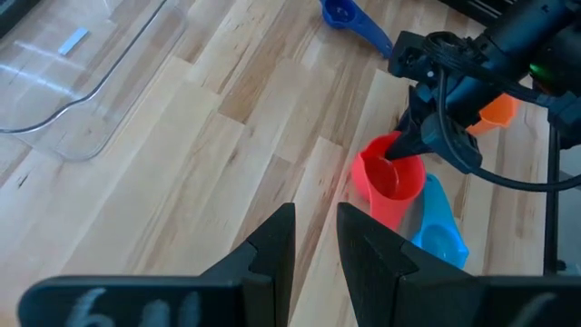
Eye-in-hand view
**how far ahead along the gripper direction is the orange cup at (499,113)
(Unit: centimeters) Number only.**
31.5

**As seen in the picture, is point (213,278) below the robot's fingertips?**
yes

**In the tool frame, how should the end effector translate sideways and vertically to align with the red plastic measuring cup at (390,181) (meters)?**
0.110 right, 0.085 down

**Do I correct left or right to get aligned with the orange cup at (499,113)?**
right

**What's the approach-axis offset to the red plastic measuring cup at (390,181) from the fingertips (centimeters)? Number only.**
23.8

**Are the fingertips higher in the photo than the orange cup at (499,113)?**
no

